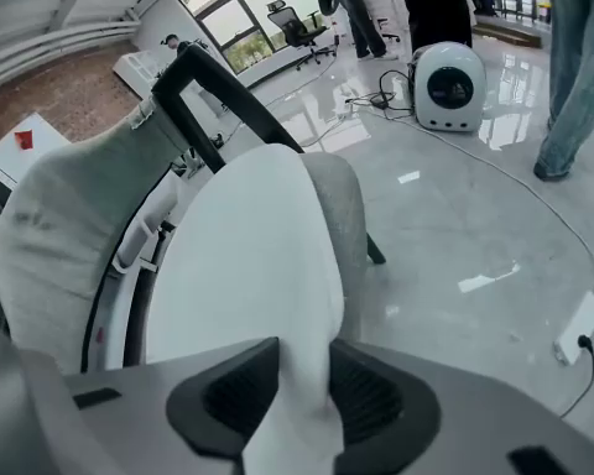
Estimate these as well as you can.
Question: As seen in the photo, which lies farther from the camera: the spot at (413, 208) or the spot at (365, 151)?
Answer: spot at (365, 151)

Question: please estimate depth for the spot at (478, 214)
Measure in inches. Leave out the unit.
Answer: 17.7

Question: How far does the camera sit from the spot at (410, 109)? Measure in inches. Leave out the unit.
Answer: 29.3

Question: Between the spot at (434, 250) and the spot at (375, 334), how far is it? Measure in inches. Leave out the unit.
Answer: 12.2

Question: Straight-line distance, the spot at (478, 214) to the spot at (345, 115)? Measure in inches. Leave out the unit.
Answer: 37.6

Question: Is the spot at (434, 250) at a shallower depth than the spot at (345, 115)? (yes/no)
Answer: yes

Question: How far is the spot at (375, 334) from where the picture was taken? Measure in inches. Leave out the unit.
Answer: 17.9

